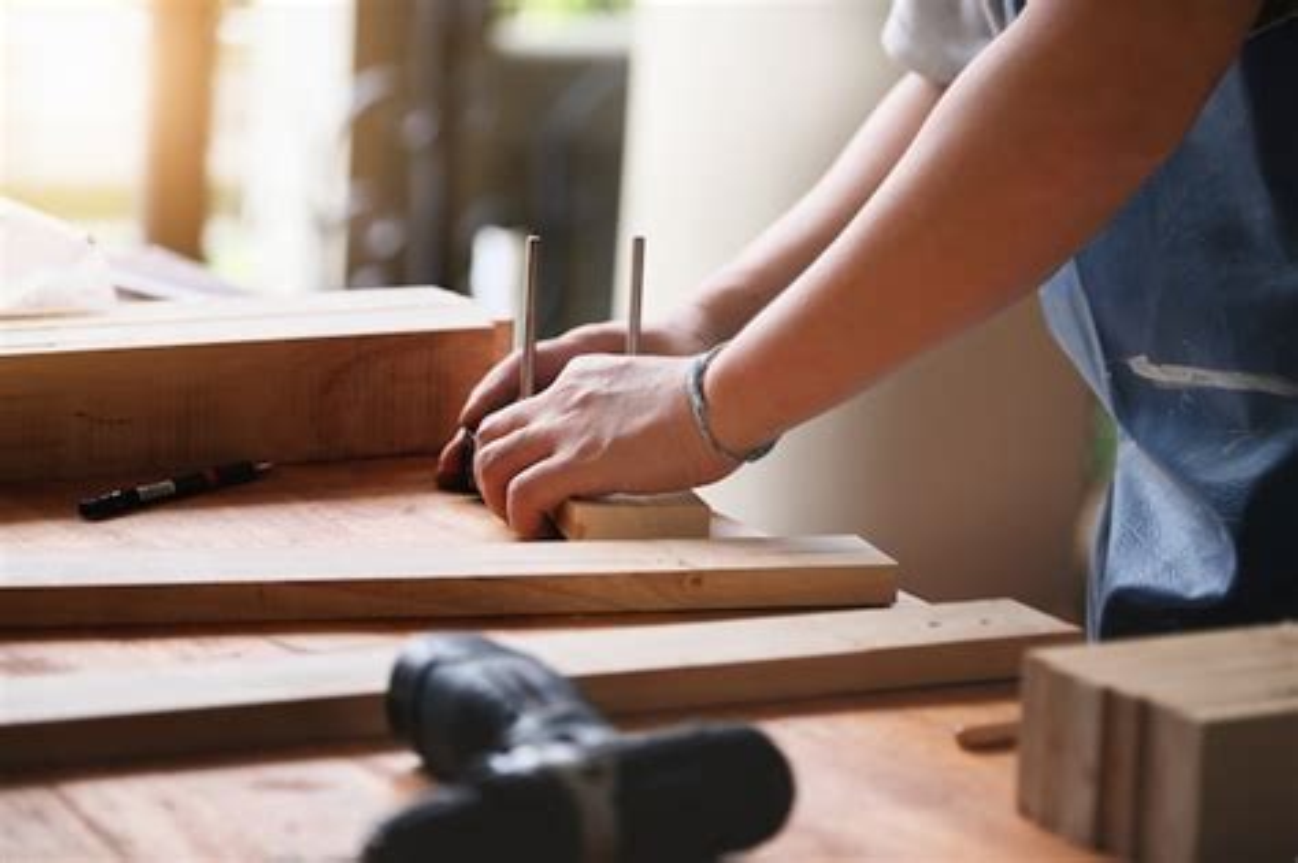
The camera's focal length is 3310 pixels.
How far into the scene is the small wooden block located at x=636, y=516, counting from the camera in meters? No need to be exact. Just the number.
1.9
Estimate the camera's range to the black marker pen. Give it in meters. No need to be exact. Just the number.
2.0
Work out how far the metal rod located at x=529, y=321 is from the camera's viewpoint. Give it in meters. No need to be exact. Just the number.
2.0
